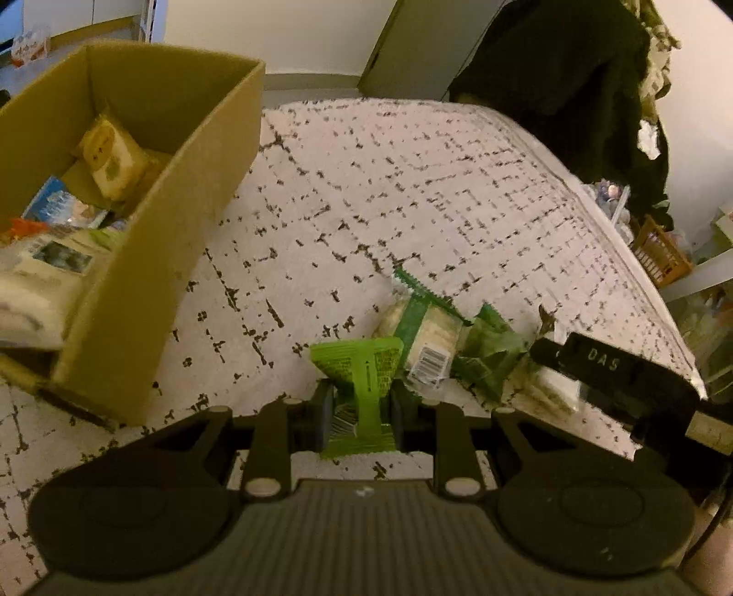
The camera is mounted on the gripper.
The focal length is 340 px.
How far is the spot at pixel column 498, row 251 from me, looking through this camera? (Unit: inches) Roughly is fine.
Answer:
12
How far is the spot at pixel column 248, row 238 from me, looking through this camera? (Unit: inches) Roughly is fine.
Answer:
8
How far is the spot at pixel column 264, row 148 from me, looking through this camera? (Unit: inches) Roughly is fine.
Answer:
10
How far is the spot at pixel column 246, row 298 from me, looking through this camera? (Unit: inches) Roughly is fine.
Answer:
8
How far is the spot at pixel column 226, row 386 from me, looking through this camera? (Unit: inches) Roughly is fine.
Answer:
6
How far is the spot at pixel column 365, row 104 from me, looking through this camera? (Unit: inches) Roughly is fine.
Answer:
13
